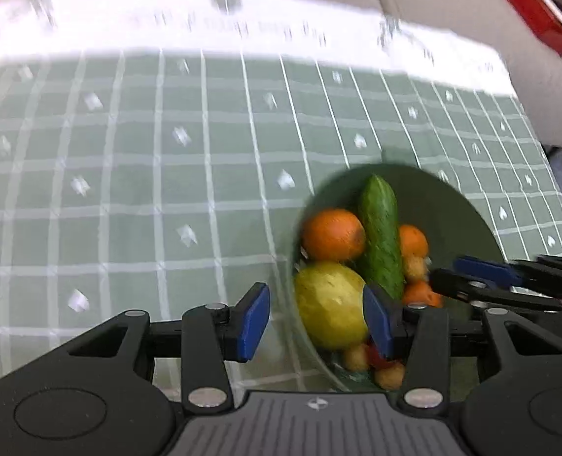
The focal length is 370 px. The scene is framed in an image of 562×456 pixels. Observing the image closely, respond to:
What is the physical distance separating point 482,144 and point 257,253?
36.4 centimetres

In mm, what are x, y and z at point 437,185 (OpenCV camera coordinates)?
(134, -35, 294)

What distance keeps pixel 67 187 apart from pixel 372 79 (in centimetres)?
38.3

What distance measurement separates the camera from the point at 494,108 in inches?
19.93

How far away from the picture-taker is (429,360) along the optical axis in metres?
0.072

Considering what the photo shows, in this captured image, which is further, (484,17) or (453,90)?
(484,17)

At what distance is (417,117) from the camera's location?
1.429 ft

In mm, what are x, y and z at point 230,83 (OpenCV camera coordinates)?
(-57, -156, 377)

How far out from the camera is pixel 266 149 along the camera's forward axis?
35.3 centimetres

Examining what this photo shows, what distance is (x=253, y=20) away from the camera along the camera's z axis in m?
0.433

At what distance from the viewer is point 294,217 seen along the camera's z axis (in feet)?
1.087

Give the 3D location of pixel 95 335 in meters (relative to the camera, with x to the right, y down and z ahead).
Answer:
(-0.049, 0.028, 0.085)

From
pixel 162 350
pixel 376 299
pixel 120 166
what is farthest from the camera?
pixel 120 166

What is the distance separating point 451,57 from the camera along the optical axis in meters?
0.531

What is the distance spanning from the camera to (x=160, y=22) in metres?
0.391

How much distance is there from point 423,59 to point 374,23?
0.097 m

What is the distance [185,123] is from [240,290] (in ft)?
0.557

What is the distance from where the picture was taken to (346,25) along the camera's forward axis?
0.482 metres

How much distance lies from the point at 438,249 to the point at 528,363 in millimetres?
284

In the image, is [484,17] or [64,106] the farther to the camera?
[484,17]

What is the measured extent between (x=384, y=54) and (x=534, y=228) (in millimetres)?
330

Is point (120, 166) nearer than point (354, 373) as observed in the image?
No

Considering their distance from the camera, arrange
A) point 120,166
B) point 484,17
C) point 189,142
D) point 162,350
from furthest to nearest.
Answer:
point 484,17 → point 189,142 → point 120,166 → point 162,350
